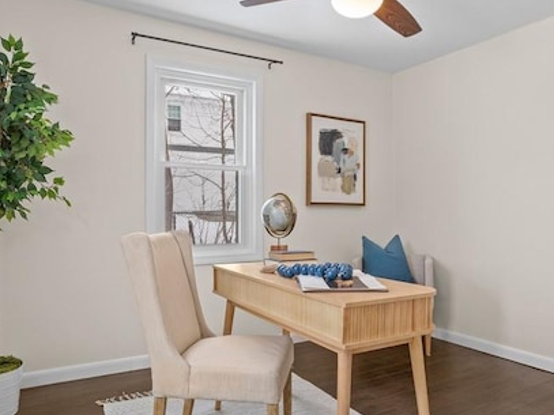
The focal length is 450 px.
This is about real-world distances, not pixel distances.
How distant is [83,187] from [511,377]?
318 centimetres

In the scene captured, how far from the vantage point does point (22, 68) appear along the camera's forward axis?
2514mm

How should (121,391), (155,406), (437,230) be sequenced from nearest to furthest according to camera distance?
(155,406)
(121,391)
(437,230)

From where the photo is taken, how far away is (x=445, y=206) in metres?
3.97

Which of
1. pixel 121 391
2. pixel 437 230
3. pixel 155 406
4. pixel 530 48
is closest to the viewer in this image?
pixel 155 406

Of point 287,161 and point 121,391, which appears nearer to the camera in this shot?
point 121,391

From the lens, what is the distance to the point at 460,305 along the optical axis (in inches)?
149

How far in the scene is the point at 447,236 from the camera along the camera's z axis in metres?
3.94

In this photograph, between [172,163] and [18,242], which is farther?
[172,163]

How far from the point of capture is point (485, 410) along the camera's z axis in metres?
2.47

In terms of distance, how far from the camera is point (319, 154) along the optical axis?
4.00 m

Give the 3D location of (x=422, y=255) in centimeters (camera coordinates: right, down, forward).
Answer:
(133, 44, 402)

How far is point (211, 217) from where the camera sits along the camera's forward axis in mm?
3650

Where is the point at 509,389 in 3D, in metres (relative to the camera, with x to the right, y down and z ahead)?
(1.49, 1.16, 2.77)

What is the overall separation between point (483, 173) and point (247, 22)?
2.23m

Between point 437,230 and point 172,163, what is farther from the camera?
point 437,230

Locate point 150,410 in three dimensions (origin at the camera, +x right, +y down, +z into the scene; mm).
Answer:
(-712, 1144, 2480)

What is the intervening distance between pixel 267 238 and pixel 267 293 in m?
1.72

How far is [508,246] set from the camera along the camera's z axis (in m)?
3.44

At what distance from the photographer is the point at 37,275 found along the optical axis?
286cm

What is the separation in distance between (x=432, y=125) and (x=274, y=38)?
164cm

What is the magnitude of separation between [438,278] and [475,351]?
0.69 m

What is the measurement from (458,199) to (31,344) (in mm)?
3438
